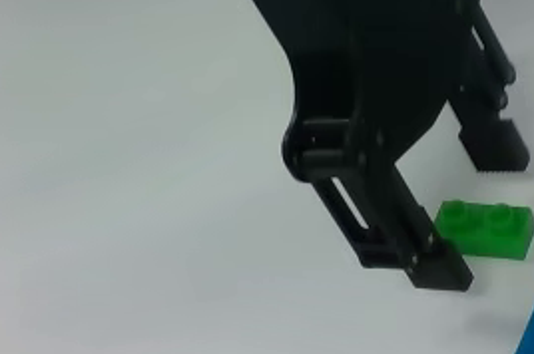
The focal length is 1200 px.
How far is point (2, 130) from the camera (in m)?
0.565
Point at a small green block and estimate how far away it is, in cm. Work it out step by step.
Position in the image: (483, 229)
Endpoints: (482, 254), (487, 205)
Apparent size = sqrt((487 - 482)**2 + (254 - 205)**2) = 49 px
True size ~ 1.6 cm
Depth = focal length * true size / apparent size = 1200 * 1.6 / 49 = 39.2 cm
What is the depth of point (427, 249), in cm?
35.9
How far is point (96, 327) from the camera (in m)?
0.444
